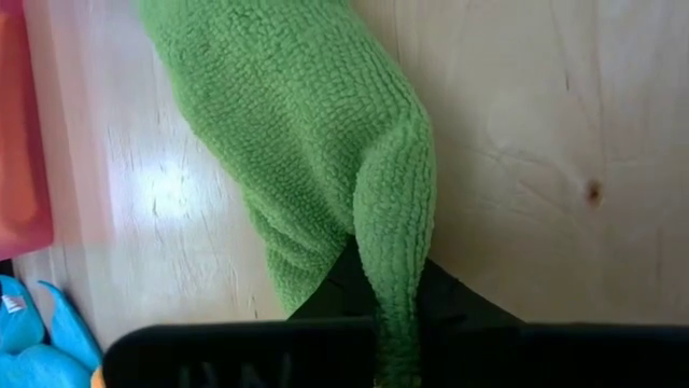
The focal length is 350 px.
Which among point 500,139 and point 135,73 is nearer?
point 500,139

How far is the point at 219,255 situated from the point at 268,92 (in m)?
0.08

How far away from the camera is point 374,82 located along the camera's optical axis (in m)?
0.10

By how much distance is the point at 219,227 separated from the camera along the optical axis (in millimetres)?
153

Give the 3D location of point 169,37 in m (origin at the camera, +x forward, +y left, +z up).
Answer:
(0.130, 0.067, 0.060)

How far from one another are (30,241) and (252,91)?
30.3 cm

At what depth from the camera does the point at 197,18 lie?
0.12 metres

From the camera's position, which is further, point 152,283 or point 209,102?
point 152,283

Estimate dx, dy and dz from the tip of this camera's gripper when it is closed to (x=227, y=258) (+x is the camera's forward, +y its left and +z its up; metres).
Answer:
(0.043, 0.063, -0.008)

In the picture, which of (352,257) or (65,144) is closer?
(352,257)

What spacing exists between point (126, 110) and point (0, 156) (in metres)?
0.18

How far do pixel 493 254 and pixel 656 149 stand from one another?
0.04 metres

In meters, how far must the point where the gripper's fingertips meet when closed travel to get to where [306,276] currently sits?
0.03

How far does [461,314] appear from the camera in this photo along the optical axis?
0.06 m

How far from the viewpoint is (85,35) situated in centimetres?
20.9

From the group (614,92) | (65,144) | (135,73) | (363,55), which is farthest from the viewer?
(65,144)

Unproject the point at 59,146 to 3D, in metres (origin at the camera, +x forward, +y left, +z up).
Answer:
(0.252, 0.210, 0.037)

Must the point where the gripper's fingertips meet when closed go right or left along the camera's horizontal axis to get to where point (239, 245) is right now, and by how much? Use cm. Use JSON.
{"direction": "left", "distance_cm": 5.6}

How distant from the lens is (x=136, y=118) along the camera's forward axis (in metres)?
0.18

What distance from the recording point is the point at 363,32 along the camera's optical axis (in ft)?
0.33

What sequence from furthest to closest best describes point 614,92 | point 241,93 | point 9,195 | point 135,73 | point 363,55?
point 9,195 → point 135,73 → point 241,93 → point 363,55 → point 614,92

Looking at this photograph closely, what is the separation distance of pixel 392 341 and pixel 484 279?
32mm

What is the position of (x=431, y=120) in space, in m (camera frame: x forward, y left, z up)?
(0.093, -0.022, 0.021)

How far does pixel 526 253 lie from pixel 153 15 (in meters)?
0.15

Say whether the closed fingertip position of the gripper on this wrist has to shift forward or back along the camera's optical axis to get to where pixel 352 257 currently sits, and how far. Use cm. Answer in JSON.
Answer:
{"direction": "back", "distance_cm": 2.0}

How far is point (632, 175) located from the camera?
0.07 metres

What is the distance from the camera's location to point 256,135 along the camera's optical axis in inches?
4.70
